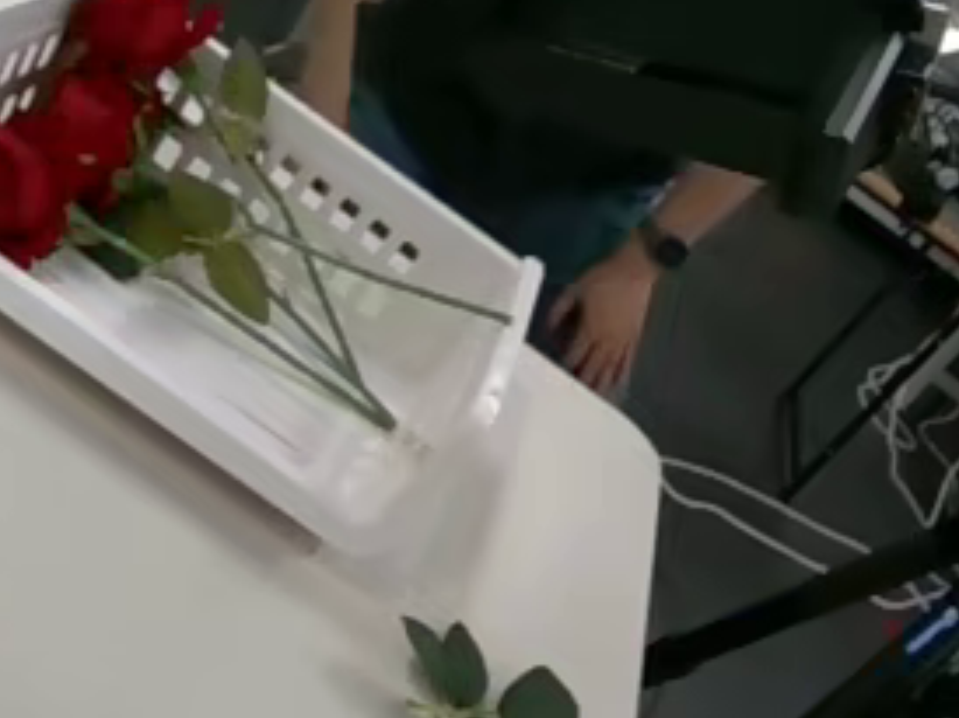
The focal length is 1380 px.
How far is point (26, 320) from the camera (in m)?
0.725
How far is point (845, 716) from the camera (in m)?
1.249
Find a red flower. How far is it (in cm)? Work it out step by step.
Position in the image: (89, 131)
Edge pixels: (51, 95), (121, 169)
Size in pixels = √((121 − 51)² + (169 − 95)²) = 102 px
Real size ≈ 5.8 cm
Distance = focal length × real size / size in pixels = 1380 × 5.8 / 102 = 78.5 cm
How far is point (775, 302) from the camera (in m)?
4.463
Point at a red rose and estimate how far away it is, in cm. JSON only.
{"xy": [5, 194], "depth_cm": 74.9}
